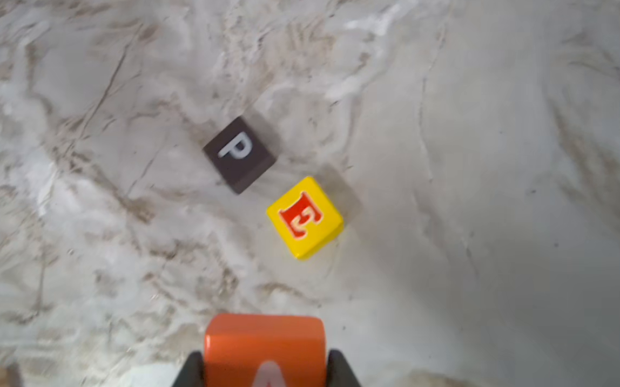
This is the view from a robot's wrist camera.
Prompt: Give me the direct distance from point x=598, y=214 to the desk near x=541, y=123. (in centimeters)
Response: 4.6

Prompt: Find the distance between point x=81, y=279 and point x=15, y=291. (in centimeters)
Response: 4.6

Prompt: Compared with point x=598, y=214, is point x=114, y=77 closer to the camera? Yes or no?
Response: no

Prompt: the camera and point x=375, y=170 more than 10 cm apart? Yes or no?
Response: yes

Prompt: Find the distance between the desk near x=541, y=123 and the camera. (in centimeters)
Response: 20.0

